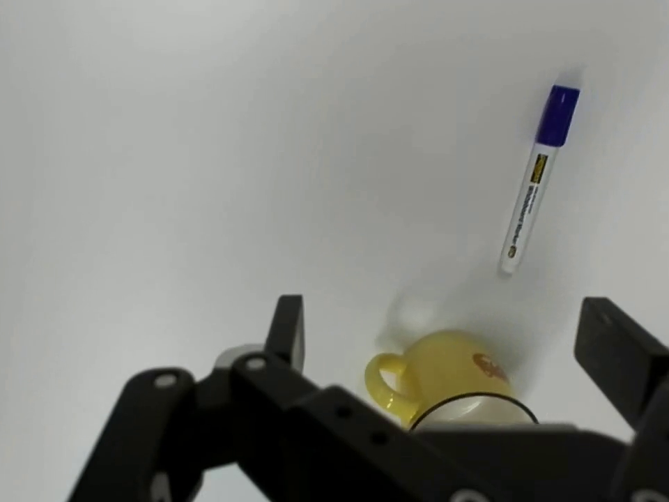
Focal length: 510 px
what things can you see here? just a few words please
a marker, a mug and a black gripper

Guess how far the point at [289, 226] is from the lens. (Unit: meters)
About 0.371 meters

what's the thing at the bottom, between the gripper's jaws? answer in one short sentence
it's a yellow mug lying on its side.

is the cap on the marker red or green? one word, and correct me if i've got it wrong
blue

Pick the nearer of the point at [205, 100] and the point at [635, 275].
The point at [205, 100]

Could you estimate how far the marker seen at [536, 180] is from the camera (meters)?
About 0.350 meters

